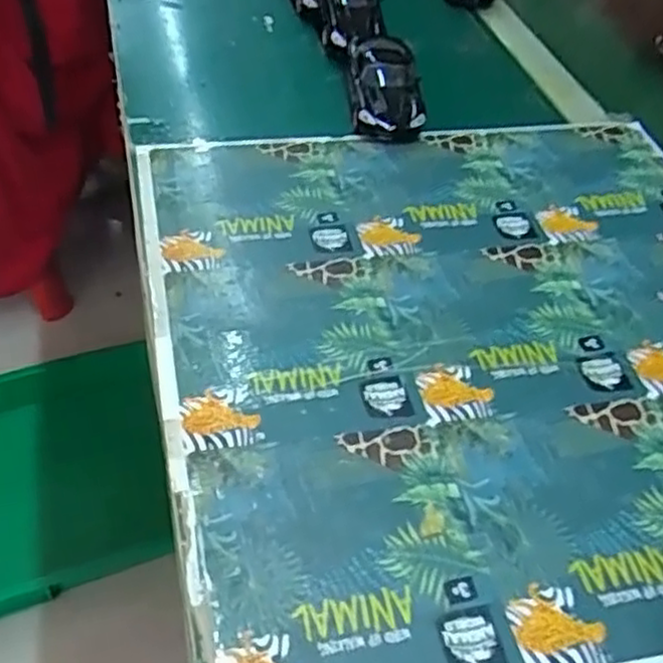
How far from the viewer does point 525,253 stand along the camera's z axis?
0.55 metres

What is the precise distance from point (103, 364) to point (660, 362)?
3.008 feet

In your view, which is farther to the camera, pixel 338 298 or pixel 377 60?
pixel 377 60

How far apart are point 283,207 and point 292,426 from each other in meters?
0.19

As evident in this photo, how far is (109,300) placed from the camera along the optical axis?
144.6 centimetres

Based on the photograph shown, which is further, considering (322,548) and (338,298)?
(338,298)

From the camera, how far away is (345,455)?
42.1 centimetres

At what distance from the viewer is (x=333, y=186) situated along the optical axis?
0.57m

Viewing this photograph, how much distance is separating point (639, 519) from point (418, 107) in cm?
35.6

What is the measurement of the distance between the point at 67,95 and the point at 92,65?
9.4 centimetres

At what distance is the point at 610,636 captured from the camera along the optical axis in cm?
37.8

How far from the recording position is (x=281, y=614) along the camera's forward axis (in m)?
0.36

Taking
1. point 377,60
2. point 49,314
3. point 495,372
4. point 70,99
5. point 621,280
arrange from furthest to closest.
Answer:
point 49,314, point 70,99, point 377,60, point 621,280, point 495,372

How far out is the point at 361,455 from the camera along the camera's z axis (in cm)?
42.3

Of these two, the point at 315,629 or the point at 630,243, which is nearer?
the point at 315,629

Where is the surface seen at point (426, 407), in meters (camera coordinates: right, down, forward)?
(0.055, 0.045, 0.448)

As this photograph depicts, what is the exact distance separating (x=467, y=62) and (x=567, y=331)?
33.3cm

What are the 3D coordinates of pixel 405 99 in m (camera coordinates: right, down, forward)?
(0.063, -0.198, 0.625)

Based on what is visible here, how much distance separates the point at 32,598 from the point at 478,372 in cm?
81.3

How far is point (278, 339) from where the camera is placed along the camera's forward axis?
0.47 metres

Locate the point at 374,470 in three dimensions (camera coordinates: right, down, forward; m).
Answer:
(0.023, 0.077, 0.417)

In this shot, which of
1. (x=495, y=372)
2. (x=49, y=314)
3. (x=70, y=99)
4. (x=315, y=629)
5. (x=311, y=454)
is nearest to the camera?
(x=315, y=629)

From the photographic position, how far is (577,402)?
0.47 meters
